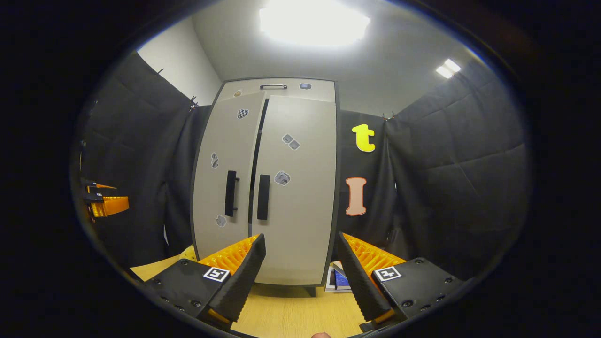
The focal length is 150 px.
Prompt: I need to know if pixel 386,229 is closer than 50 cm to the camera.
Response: No.

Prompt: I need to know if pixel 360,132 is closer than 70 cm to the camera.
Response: No.

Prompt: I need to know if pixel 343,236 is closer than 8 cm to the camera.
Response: No.

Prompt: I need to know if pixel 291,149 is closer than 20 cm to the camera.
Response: No.

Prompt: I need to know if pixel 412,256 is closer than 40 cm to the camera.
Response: No.

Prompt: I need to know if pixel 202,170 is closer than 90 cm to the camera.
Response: Yes.

